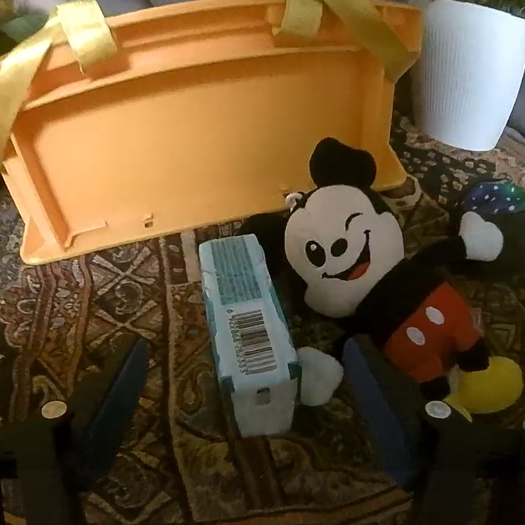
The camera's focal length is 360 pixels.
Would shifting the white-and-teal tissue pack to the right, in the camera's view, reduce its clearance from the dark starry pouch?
yes
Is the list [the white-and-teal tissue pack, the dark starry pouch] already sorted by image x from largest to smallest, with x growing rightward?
no
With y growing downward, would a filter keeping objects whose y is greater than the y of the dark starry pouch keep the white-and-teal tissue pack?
yes
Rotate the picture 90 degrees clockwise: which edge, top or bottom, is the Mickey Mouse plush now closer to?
bottom
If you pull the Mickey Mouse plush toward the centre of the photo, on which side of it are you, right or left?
left
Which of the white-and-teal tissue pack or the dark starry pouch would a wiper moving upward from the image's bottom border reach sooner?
the white-and-teal tissue pack
